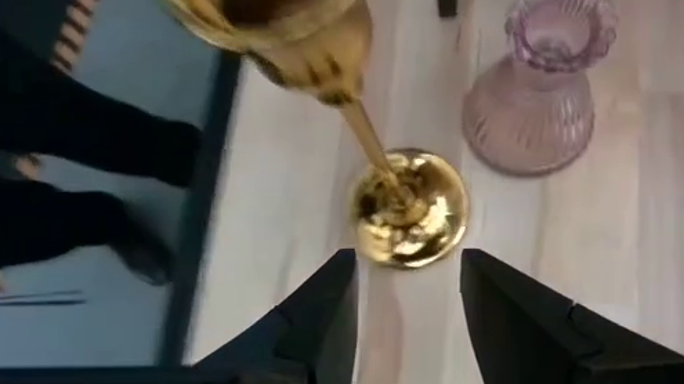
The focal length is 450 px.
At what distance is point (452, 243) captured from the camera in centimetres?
22.3

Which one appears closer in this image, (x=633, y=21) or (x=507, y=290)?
(x=507, y=290)

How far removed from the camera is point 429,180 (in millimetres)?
233

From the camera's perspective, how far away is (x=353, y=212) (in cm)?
24.0

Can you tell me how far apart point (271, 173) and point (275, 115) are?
0.036m

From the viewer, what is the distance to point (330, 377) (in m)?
0.068

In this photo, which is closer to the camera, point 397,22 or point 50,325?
point 397,22

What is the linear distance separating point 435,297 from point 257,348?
174 millimetres

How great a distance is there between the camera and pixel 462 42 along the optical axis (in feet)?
0.823

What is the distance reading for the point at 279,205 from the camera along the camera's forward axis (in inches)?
10.06

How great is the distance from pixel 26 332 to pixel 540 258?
106.7 cm

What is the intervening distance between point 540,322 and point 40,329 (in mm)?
1109

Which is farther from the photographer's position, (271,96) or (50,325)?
(50,325)

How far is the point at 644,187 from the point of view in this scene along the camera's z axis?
0.685 feet

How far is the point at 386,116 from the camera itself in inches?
9.91

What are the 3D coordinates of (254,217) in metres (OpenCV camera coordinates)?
(-0.049, 0.015, 0.258)

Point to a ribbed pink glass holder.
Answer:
[540,82]

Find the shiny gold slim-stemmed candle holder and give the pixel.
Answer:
[351, 102]

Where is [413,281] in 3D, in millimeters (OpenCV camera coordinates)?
(37, 46, 227)
